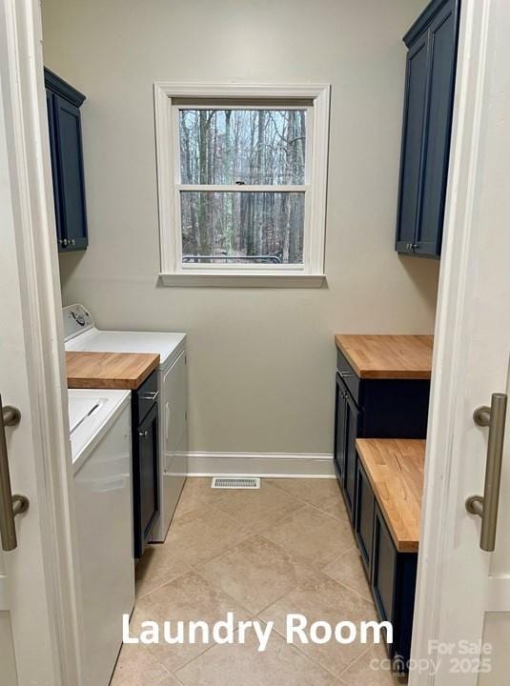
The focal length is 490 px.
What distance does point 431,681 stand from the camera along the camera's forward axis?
1096mm

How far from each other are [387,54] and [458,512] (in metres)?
2.56

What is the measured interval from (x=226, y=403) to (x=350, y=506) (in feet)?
3.22

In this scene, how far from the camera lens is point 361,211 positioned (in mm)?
2838

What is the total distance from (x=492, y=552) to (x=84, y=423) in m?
1.18

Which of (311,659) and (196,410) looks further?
(196,410)

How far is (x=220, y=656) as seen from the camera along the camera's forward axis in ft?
5.90

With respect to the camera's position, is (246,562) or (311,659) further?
(246,562)

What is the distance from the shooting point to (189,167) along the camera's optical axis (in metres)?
2.89

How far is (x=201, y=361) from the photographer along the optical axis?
9.93ft

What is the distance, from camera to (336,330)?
298 cm

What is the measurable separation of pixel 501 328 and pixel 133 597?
179cm

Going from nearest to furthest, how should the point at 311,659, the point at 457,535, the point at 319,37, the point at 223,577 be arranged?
the point at 457,535
the point at 311,659
the point at 223,577
the point at 319,37

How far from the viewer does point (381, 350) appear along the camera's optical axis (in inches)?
102

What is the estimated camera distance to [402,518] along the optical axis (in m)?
1.63

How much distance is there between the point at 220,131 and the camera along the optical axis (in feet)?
9.37

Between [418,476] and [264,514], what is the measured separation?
3.49ft

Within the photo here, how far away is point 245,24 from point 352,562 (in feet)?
9.23

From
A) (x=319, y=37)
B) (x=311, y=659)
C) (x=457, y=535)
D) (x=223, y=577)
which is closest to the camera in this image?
(x=457, y=535)

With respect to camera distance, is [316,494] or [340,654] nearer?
[340,654]

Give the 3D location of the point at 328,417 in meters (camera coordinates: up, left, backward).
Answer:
(-0.47, -0.46, -3.09)

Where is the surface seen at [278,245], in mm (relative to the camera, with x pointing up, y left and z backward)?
(589, -144, -2973)

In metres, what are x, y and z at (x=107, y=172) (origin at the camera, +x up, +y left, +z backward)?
(0.97, 0.84, -2.81)
